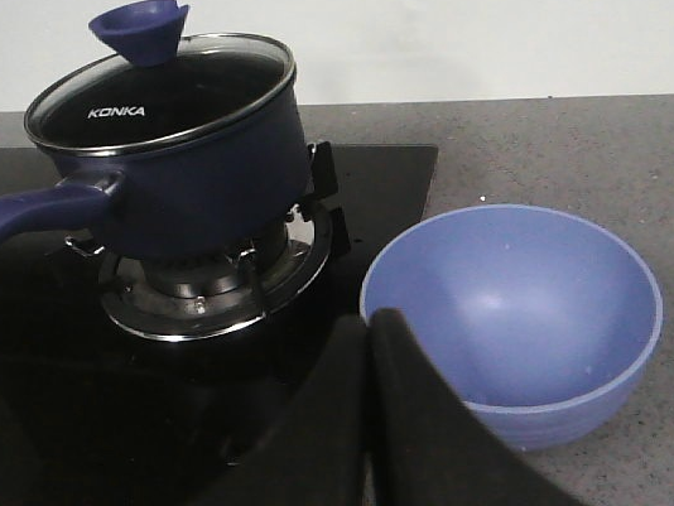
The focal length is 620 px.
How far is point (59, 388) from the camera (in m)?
0.40
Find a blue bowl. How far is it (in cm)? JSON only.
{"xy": [535, 311], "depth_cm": 37.3}
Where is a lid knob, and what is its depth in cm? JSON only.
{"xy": [143, 29], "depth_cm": 38.4}
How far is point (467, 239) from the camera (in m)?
0.38
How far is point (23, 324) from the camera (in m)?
0.46
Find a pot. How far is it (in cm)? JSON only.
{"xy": [173, 136], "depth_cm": 34.4}
